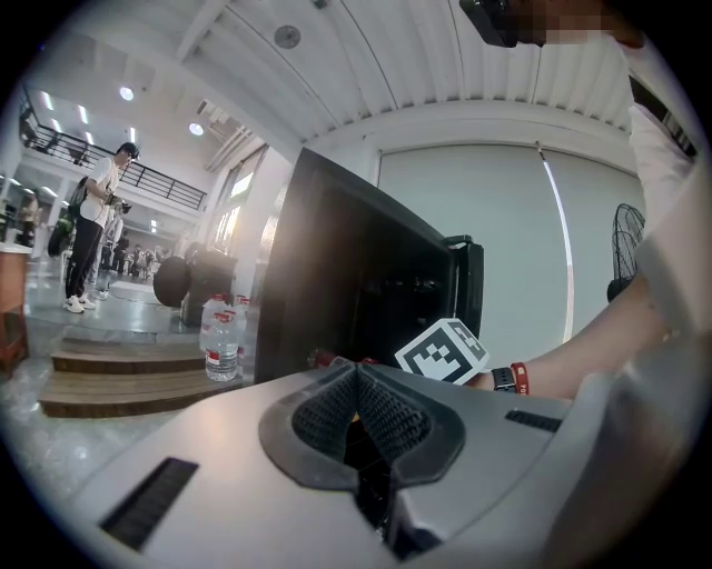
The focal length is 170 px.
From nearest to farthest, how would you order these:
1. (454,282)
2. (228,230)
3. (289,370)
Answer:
1. (454,282)
2. (289,370)
3. (228,230)

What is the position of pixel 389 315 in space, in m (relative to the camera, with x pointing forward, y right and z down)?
(0.461, 0.099, 0.094)

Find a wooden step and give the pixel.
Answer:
[121,368]

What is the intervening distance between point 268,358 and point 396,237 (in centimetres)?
26.7

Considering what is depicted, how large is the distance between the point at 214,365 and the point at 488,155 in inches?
124.61

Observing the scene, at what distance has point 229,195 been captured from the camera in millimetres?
4460

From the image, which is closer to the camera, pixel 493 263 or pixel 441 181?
pixel 493 263

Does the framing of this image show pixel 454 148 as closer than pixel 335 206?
No

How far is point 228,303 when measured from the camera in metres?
1.532

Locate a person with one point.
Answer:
(95, 222)

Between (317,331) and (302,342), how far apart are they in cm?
5.8

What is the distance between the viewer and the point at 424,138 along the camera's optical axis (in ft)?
4.811

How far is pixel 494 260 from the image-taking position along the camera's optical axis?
1.158 m

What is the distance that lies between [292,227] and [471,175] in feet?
6.370

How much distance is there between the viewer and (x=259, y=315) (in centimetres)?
13.6

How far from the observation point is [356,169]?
5.369 feet

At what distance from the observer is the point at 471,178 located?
129.7 centimetres

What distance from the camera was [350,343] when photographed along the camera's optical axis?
0.571 m

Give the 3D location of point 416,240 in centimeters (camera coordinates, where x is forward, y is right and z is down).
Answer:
(29.7, 11.5, -7.6)
